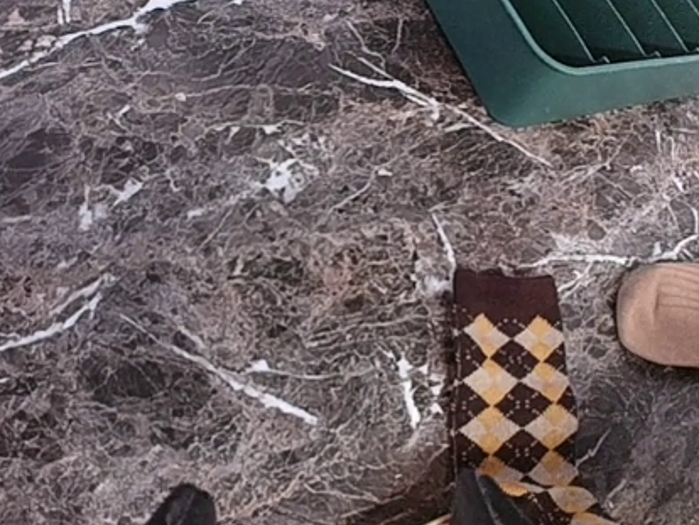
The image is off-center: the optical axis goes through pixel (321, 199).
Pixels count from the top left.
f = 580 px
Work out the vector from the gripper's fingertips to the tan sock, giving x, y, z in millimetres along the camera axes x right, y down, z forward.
(251, 28, 253)
